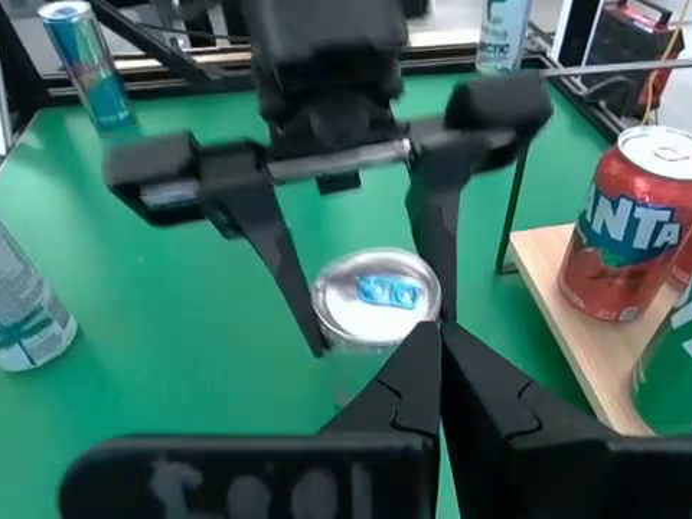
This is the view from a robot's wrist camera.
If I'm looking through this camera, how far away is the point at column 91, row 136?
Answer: roughly 615 mm
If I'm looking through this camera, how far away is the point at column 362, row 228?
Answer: roughly 465 mm
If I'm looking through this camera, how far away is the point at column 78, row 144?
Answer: roughly 603 mm
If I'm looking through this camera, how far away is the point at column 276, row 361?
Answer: roughly 363 mm
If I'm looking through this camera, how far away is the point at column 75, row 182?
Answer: roughly 546 mm
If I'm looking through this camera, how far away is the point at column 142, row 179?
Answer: roughly 188 mm
